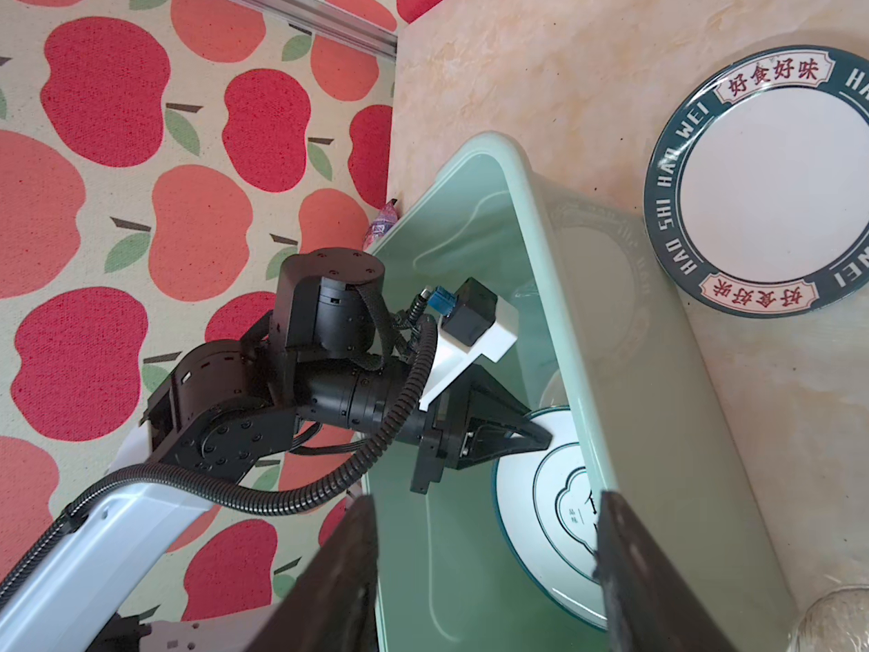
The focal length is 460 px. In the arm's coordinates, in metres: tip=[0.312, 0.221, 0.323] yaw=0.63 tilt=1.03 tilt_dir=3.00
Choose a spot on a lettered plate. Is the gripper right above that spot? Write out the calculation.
Lettered plate: pixel (783, 185)
Spot straight below the gripper: (862, 406)
Gap right in the image ≈ -0.029 m
Gap up in the image ≈ 0.142 m
Image right, in the arm's axes = (cos(yaw), sin(yaw)) = (cos(0.63), sin(0.63)) = (0.808, 0.589)
Image up, in the arm's axes = (-sin(yaw), cos(yaw)) = (-0.589, 0.808)
Move = gap right × image right + gap up × image up = -0.029 × (0.808, 0.589) + 0.142 × (-0.589, 0.808) = (-0.107, 0.098) m
Target = tip + move = (0.312, 0.221) + (-0.107, 0.098) = (0.205, 0.319) m
Length of the move = √((-0.107)² + 0.098²) = 0.145 m
Lined up (within 0.02 m)? 0.145 ≥ 0.02, so no
